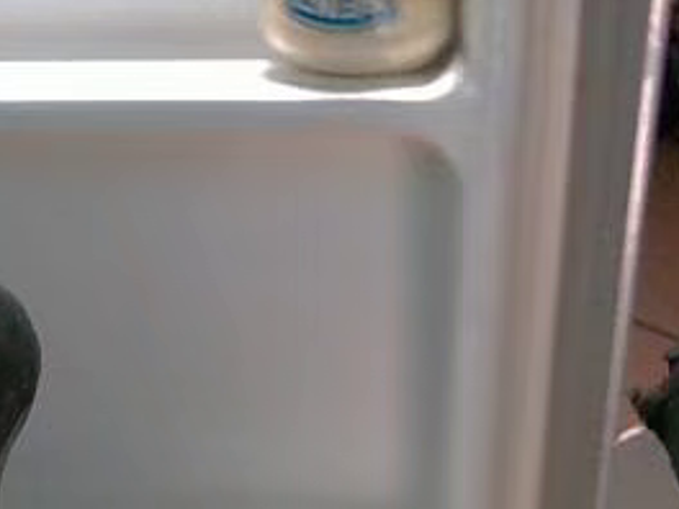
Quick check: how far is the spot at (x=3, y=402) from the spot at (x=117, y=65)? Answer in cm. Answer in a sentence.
Measured in 3D, the distance from the spot at (x=3, y=402) to the spot at (x=117, y=65) is 24.4 centimeters.

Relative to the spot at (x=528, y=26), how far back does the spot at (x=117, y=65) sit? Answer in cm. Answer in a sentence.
In this image, the spot at (x=117, y=65) is behind the spot at (x=528, y=26) by roughly 4.5 centimeters.

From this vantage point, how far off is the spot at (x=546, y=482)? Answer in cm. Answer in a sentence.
The range from the camera to the spot at (x=546, y=482) is 34.5 centimeters.

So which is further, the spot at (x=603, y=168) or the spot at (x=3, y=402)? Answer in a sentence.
From the camera's viewpoint, the farther of the spot at (x=603, y=168) and the spot at (x=3, y=402) is the spot at (x=603, y=168).

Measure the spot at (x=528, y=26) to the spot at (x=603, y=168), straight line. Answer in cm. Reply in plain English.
Straight-line distance, the spot at (x=528, y=26) to the spot at (x=603, y=168): 5.3 centimeters.

